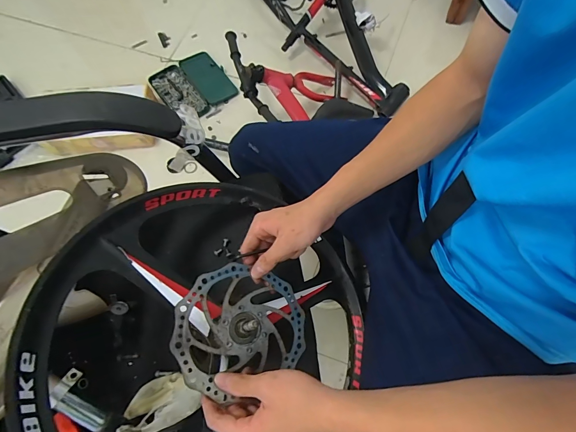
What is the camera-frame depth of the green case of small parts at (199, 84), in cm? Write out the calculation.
Edges: (163, 103), (223, 69)
True span across the line of sight ≈ 25.2 cm
Apparent span = √((223 − 163)² + (103 − 69)²) = 69 px
Focal length ≈ 320 px
Depth = focal length × true span ÷ apparent span = 320 × 25.2 ÷ 69 = 116.9 cm
